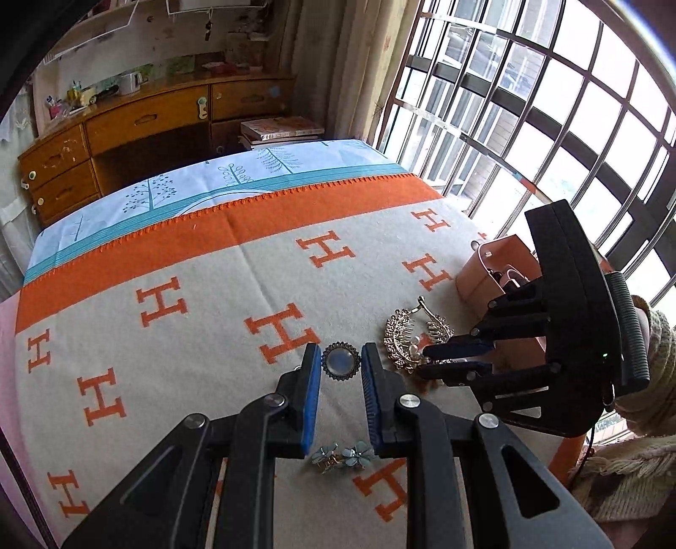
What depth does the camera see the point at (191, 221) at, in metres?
0.258m
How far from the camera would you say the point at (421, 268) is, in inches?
11.0in
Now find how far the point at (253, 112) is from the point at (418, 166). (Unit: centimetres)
66.7cm
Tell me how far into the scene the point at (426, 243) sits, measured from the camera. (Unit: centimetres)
31.0cm
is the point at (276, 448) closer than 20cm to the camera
yes
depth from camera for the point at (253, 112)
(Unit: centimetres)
81.0cm
